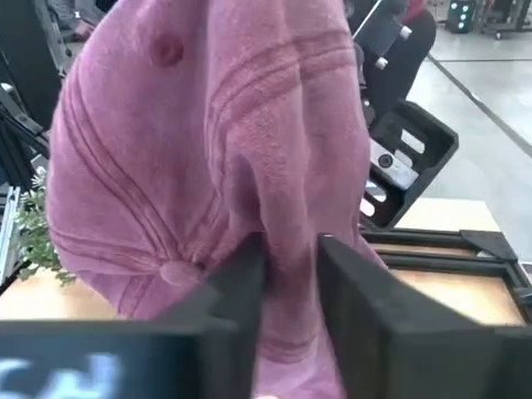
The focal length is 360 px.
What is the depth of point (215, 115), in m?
0.100
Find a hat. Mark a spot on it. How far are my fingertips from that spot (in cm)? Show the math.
Where the fingertips would meet: at (288, 259), depth ≈ 10.9 cm
Hat: at (212, 145), depth ≈ 10.5 cm
Ahead = object depth - fingertip depth = 10.5 - 10.9 = -0.4 cm
Right of the fingertips ≈ -2.3 cm
Down from the fingertips ≈ -3.4 cm
Straight-line distance = √(ahead² + right² + down²) = √((-0.4)² + (-2.3)² + (-3.4)²) = 4.1 cm
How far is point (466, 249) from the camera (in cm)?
54.1
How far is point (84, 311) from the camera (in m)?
0.501
